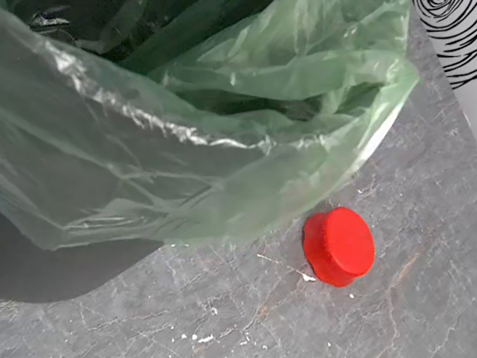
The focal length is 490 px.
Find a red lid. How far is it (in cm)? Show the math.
Location: (338, 245)
Opposite edges: (308, 261), (369, 230)
Span in the image = √((369 − 308)² + (261 − 230)²) = 68 px
Real span ≈ 7.0 cm
Distance from the camera = focal length × real span / span in the image = 490 × 7.0 / 68 = 50.4 cm
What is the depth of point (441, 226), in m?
0.607
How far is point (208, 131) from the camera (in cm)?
13.2
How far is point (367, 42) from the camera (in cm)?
19.2
